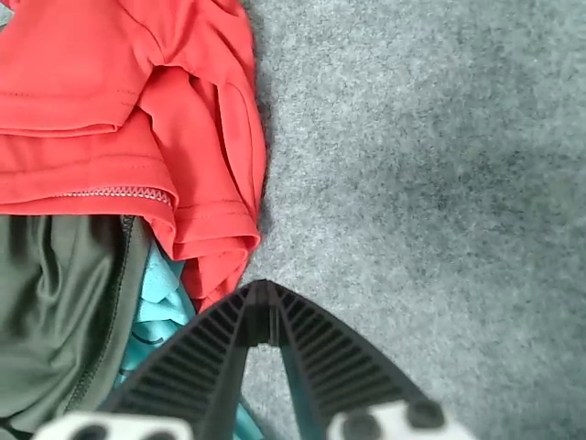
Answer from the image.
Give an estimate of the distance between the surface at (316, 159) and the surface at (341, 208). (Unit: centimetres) About 2.9 cm
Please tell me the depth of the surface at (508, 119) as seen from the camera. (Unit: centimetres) About 19.8 cm
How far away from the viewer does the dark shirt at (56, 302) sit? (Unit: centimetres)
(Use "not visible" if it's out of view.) About 20.6 cm
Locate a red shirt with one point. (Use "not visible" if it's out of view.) (111, 93)
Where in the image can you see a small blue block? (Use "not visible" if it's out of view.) not visible
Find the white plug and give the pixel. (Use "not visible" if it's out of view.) not visible
